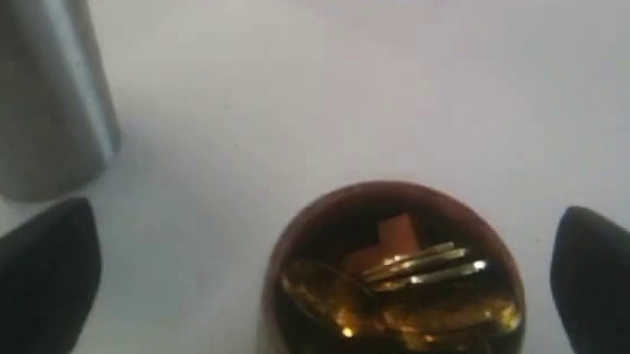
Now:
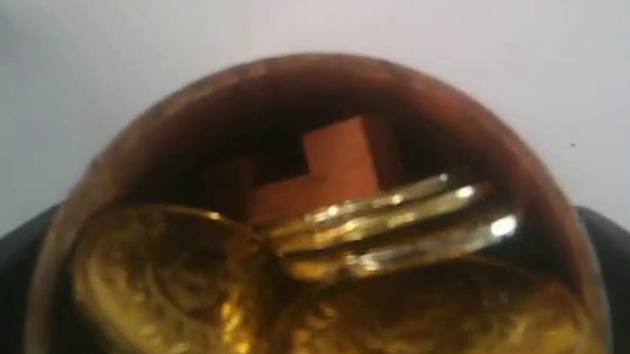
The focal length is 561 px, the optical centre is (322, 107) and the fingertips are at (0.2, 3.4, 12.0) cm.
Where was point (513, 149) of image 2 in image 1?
[485, 230]
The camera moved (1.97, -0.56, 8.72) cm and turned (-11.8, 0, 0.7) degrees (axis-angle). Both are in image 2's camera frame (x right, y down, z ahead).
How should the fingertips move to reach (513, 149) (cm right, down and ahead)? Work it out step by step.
Same point in image 1: (485, 230)
Lens distortion: small, but the point shifts too little to triangulate reliably
Depth ≈ 15.1 cm
Right of the camera = (x − centre x) × depth ÷ focal length = (513 − 322) × 15.1 ÷ 561 = 5.1 cm
Down from the camera = (y − centre y) × depth ÷ focal length = (149 − 107) × 15.1 ÷ 561 = 1.1 cm
Offset = (right, down, depth) − fingertips = (5.1, 1.1, 15.1) − (0.2, 3.4, 12.0) = (4.9, -2.3, 3.1) cm
Is that point where the fingertips would close? no
